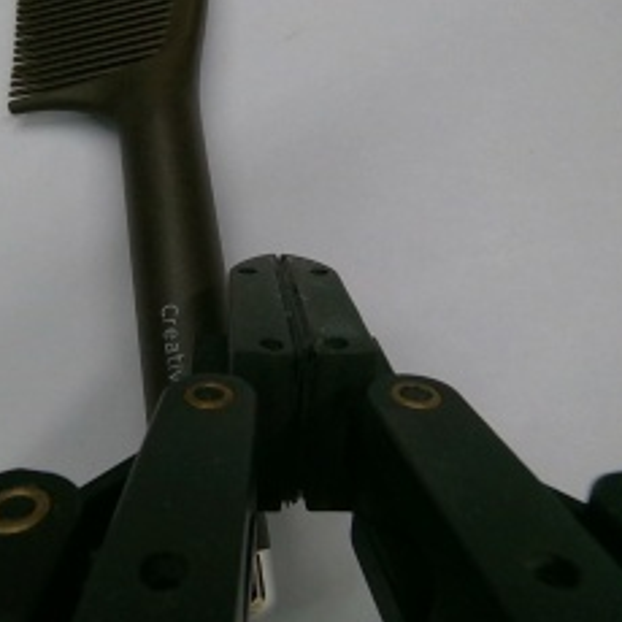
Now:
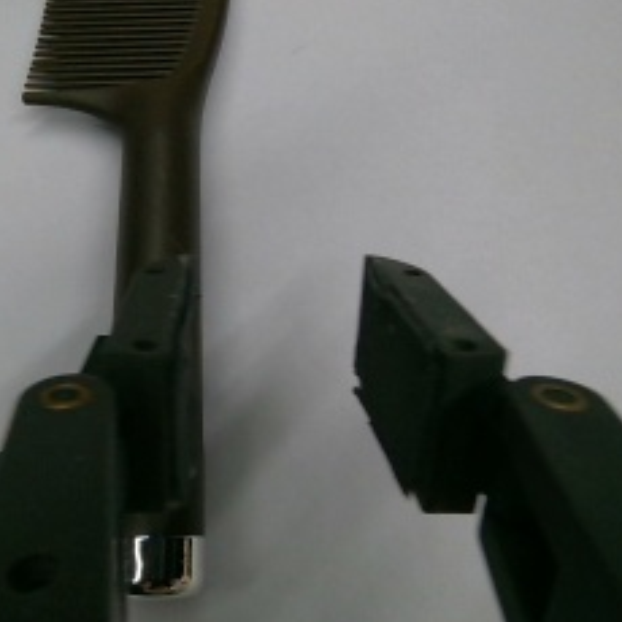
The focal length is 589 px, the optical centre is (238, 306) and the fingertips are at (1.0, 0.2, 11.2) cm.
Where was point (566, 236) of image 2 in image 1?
[585, 238]
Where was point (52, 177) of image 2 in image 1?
[50, 178]
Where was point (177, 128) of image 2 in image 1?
[175, 111]
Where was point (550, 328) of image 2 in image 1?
[567, 341]
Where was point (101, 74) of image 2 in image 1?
[84, 67]
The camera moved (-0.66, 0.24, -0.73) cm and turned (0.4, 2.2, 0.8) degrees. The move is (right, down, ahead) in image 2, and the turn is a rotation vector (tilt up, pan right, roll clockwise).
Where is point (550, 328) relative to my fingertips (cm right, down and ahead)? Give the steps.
In image 1: (567, 341)
Lens distortion: small
Without the rotation = (567, 341) rotated by (-0.4, -2.2, -0.8) degrees = (539, 340)
Parallax in y = 340 - 328 = 12 px
Pixels from centre = 340 - 306 = 34 px
Depth = (focal length · move down - pixels from centre · move ahead) / parallax = (589 · 0.24 - 34 · (-0.73)) / 12 = (141.36 - (-24.82)) / 12 = 166.18 / 12 = 13.8 cm
Right of the camera = (x - centre x) · depth / focal length = (550 - 238) · 13.8 / 589 = 7.3 cm
Down from the camera = (y - centre y) · depth / focal length = (328 - 306) · 13.8 / 589 = 0.5 cm
From the fingertips = (right, down, depth) - fingertips = (7.3, 0.5, 13.8) - (1.0, 0.2, 11.2) = (6.3, 0.3, 2.6) cm
Is that point where the fingertips would close? no
